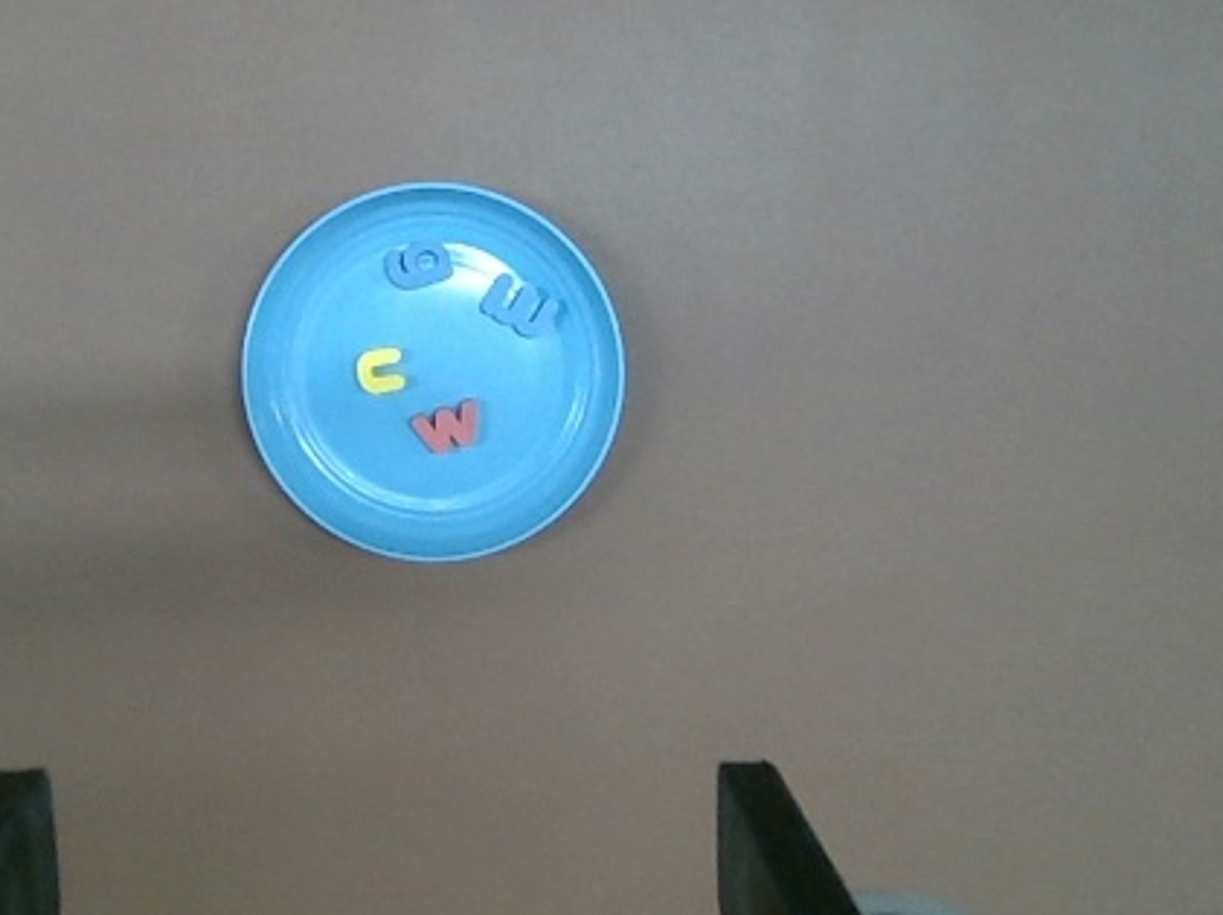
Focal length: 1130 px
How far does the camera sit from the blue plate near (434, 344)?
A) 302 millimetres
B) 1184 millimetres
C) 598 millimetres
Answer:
C) 598 millimetres
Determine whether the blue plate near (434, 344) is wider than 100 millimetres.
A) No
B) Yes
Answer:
B) Yes
